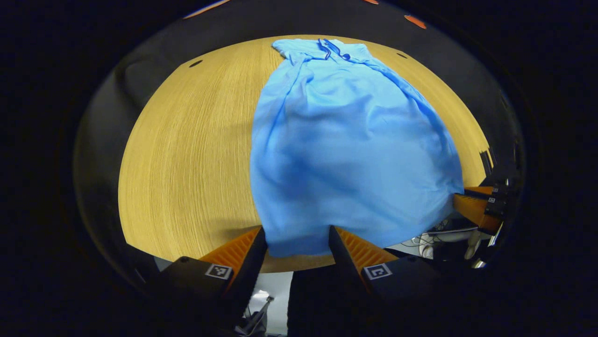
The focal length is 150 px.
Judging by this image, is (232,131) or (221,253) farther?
(232,131)

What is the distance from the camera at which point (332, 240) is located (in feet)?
0.425

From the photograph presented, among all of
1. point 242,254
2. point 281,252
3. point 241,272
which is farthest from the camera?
point 281,252

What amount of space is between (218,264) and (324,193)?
125mm

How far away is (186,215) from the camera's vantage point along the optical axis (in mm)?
149

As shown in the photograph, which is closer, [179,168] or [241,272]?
[241,272]

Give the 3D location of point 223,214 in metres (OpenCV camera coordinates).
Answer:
(-0.087, 0.054, 0.150)

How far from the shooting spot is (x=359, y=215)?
0.484ft

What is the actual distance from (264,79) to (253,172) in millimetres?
196

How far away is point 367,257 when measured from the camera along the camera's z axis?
0.282 ft

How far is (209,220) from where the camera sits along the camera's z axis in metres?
0.148

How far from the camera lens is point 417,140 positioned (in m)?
0.168

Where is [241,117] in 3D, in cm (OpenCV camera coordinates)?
(-8.1, -8.9, 18.7)

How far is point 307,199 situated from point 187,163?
0.571ft

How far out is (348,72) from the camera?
0.700 ft

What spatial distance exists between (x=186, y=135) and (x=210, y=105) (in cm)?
7.2

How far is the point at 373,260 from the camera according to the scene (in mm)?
81

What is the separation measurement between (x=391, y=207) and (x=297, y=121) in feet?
0.534

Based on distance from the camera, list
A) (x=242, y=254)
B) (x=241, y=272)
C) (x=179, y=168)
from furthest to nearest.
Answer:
(x=179, y=168)
(x=242, y=254)
(x=241, y=272)

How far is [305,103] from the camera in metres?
0.183

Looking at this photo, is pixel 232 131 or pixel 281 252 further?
pixel 232 131

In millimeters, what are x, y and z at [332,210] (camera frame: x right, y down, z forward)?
(36, 45, 148)

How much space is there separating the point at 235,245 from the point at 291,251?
63 millimetres
